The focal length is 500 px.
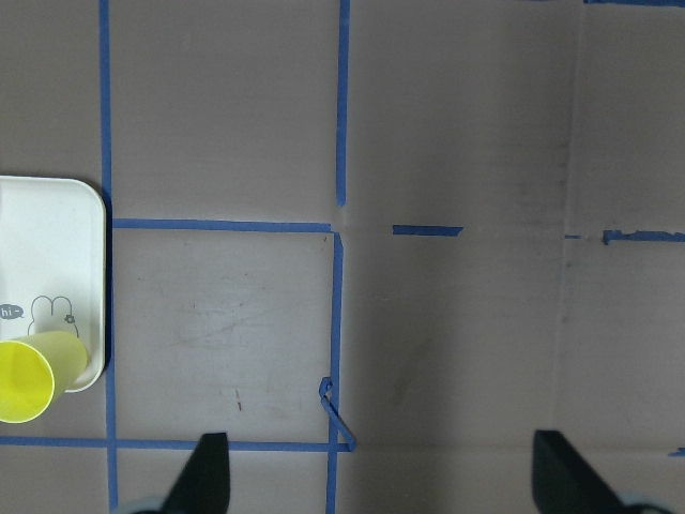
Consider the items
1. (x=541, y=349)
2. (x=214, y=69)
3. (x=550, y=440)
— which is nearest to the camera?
(x=550, y=440)

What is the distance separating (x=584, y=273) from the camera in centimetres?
52.8

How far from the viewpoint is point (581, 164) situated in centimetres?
51.6

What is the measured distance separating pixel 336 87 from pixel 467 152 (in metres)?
0.15

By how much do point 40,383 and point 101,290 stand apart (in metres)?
0.11

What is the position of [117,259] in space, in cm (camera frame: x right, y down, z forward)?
(-24.0, 0.3, 51.7)

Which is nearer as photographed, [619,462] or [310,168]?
[310,168]

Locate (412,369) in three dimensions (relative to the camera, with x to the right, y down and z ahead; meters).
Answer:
(0.071, 0.123, 0.535)

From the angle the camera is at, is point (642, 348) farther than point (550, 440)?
Yes

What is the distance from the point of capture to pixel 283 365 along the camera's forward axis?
1.745 feet

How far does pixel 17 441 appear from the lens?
1.754 feet

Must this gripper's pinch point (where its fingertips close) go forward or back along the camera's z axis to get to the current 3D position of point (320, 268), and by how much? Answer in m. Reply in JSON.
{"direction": "forward", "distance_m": 0.362}

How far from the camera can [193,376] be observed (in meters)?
0.53

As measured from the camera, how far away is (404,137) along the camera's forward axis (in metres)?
0.51

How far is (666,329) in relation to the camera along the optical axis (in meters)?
0.54

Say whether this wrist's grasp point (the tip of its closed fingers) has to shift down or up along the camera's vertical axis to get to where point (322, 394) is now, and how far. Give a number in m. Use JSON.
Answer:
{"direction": "down", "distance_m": 0.091}

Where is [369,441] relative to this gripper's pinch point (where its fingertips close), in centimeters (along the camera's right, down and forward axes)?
(1.3, 14.4, 38.2)

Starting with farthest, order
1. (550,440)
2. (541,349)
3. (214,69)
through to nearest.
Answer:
1. (541,349)
2. (214,69)
3. (550,440)

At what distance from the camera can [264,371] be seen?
532 mm

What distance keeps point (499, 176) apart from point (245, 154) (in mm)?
264

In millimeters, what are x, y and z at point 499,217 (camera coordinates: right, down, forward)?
(160, -41, 520)

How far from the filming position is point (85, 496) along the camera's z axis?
542mm

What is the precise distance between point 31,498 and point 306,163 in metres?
0.48

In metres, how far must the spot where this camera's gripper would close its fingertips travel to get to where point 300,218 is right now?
0.37

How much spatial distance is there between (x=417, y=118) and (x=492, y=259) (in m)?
0.17

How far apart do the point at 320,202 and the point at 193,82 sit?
0.18m

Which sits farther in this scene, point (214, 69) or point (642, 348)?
point (642, 348)
